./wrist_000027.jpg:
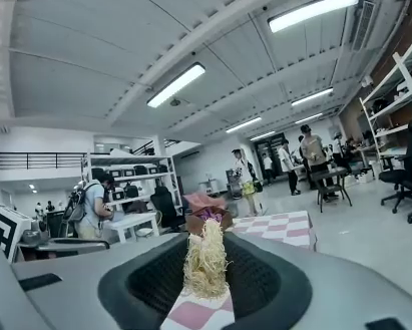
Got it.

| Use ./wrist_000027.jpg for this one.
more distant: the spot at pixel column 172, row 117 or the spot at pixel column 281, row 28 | spot at pixel column 172, row 117 |
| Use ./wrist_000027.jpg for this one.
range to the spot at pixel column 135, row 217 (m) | 1.97 |
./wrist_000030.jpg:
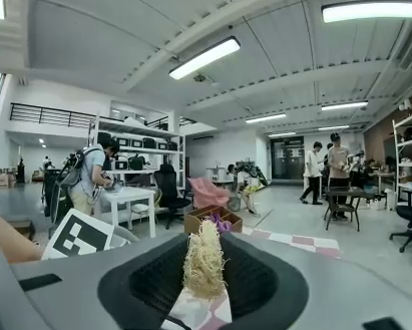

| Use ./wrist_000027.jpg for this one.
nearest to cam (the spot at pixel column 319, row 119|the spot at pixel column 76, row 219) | spot at pixel column 76, row 219 |
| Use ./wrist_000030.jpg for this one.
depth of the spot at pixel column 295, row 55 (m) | 1.98 |
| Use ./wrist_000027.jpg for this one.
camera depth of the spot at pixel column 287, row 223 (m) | 0.60 |
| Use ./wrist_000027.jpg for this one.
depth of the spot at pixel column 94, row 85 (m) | 2.00 |
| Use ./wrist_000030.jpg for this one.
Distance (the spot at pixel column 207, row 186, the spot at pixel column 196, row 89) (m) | 2.25 |
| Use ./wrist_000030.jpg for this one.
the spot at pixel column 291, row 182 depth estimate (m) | 5.58 |
